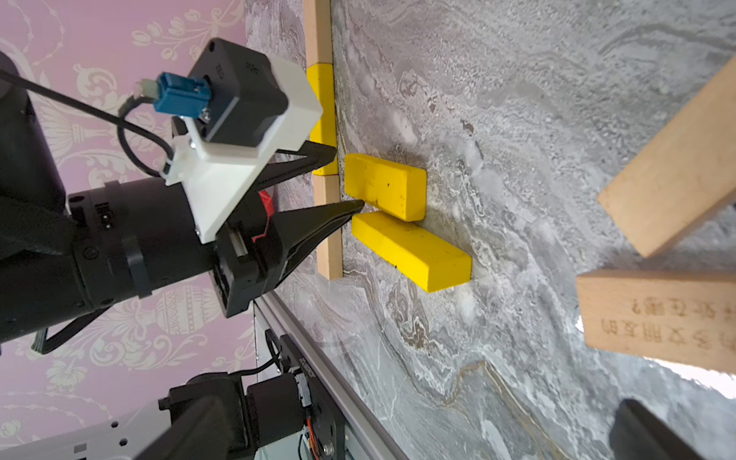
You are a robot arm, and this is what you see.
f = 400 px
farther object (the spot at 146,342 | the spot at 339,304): The spot at 146,342.
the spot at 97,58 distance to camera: 60.8 cm.
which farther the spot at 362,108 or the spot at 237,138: The spot at 362,108.
